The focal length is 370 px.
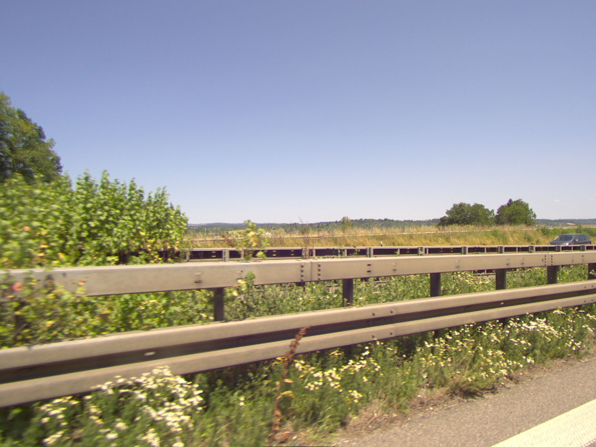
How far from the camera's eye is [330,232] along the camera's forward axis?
31.8 meters

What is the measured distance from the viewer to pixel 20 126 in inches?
2637

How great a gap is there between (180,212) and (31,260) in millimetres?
2266

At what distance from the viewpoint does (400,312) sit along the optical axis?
3.62 meters

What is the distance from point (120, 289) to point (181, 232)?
88.0 inches

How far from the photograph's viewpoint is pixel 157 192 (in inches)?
188

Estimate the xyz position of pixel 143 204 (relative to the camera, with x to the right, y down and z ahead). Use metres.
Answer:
(-1.95, -0.23, 4.66)

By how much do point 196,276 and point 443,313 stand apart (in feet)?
8.62

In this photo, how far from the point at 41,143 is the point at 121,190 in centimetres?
8357

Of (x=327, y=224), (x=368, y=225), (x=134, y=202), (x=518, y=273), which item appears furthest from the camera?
(x=368, y=225)

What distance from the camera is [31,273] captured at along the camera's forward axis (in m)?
2.27

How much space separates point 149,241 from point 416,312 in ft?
10.8

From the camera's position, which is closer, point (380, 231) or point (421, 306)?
point (421, 306)

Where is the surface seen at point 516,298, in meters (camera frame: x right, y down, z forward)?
(2.76, 0.91, 4.58)

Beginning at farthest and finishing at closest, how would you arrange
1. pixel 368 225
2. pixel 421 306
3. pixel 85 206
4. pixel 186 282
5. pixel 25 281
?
pixel 368 225 → pixel 85 206 → pixel 421 306 → pixel 186 282 → pixel 25 281

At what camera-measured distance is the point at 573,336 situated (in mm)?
4199

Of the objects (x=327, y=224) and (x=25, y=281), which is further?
(x=327, y=224)

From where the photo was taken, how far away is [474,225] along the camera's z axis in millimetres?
43860

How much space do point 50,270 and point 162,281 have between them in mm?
676

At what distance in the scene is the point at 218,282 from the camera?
286 centimetres

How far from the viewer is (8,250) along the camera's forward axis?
2379mm

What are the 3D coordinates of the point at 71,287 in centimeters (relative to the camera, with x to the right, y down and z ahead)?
(-141, 38, 230)

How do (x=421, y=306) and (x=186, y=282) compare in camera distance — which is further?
(x=421, y=306)
